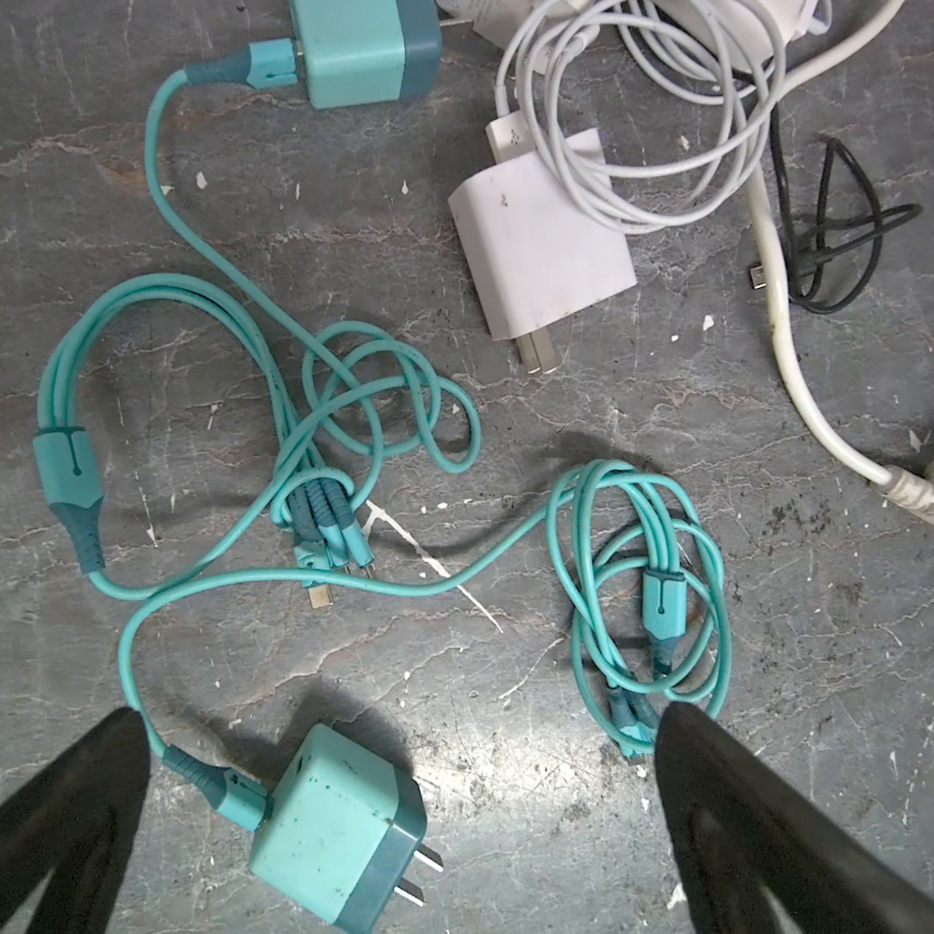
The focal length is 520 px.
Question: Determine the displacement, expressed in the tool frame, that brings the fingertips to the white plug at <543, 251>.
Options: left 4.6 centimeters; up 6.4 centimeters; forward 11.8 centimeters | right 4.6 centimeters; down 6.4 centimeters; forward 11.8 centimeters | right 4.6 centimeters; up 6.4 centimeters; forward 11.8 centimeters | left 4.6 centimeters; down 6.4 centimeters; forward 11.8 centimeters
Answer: right 4.6 centimeters; up 6.4 centimeters; forward 11.8 centimeters

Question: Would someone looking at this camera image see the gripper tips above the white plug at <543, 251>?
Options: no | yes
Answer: no

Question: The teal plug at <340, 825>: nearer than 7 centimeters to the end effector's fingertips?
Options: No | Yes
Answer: No

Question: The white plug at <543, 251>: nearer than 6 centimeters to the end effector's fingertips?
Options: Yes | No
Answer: No

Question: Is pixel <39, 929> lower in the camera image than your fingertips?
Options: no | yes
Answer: yes

